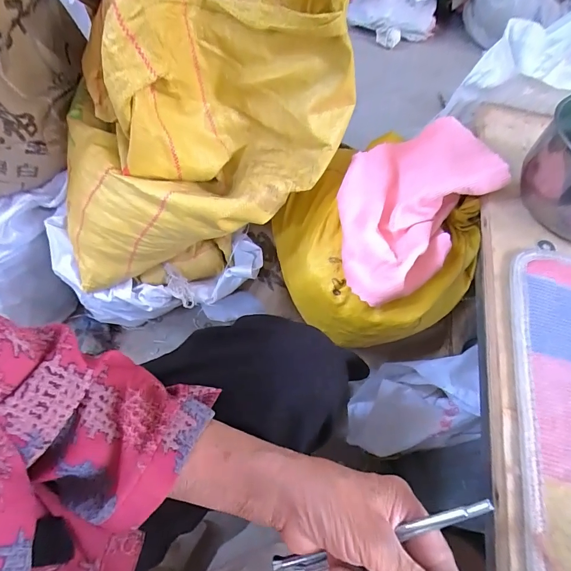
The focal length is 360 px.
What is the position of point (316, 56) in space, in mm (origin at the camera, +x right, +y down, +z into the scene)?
(35, -260, 410)

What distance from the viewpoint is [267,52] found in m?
0.390

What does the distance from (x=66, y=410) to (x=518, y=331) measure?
1.282ft

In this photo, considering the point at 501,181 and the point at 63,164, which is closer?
the point at 501,181

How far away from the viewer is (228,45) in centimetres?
38.6

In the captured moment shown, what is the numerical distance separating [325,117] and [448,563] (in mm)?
451

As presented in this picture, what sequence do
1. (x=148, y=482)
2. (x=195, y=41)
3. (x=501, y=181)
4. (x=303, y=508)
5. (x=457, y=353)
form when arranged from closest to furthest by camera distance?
(x=303, y=508) < (x=148, y=482) < (x=195, y=41) < (x=501, y=181) < (x=457, y=353)

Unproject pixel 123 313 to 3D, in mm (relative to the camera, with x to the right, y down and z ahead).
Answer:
(-270, 46, 599)

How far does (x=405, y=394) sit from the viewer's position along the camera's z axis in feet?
1.887

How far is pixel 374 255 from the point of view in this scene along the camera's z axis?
434 millimetres

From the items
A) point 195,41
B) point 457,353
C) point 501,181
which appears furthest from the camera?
point 457,353

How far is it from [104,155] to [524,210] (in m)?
0.498

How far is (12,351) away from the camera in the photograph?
250 mm

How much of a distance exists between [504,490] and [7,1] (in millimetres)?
616

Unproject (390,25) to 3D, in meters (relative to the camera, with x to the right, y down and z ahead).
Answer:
(0.669, -1.655, 2.285)

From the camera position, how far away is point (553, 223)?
15.98 inches

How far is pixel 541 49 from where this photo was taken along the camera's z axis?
519 millimetres

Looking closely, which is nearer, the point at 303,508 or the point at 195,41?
the point at 303,508

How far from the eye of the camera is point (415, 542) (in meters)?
0.237

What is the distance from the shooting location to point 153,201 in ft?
1.351

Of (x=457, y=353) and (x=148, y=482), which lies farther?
(x=457, y=353)

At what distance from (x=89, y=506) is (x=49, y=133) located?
456 millimetres

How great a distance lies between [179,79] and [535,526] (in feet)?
1.601
